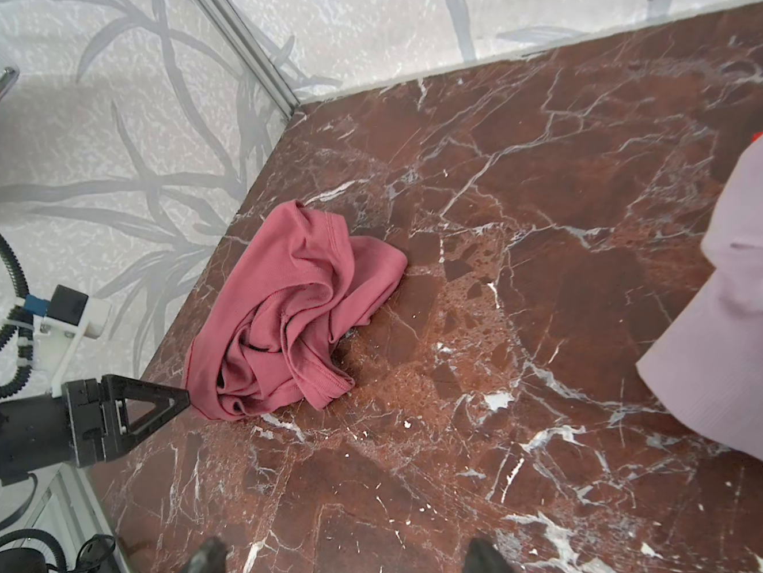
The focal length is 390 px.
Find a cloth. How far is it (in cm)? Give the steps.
Position in the image: (314, 278)
Opposite edges: (244, 416), (347, 227)
Apparent size = √((347 - 244)² + (416 - 227)²) = 215 px
True size ≈ 22.4 cm
Depth = focal length × true size / apparent size = 390 × 22.4 / 215 = 40.6 cm
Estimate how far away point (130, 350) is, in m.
0.713
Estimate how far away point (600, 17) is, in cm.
41.5
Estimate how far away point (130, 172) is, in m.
0.647
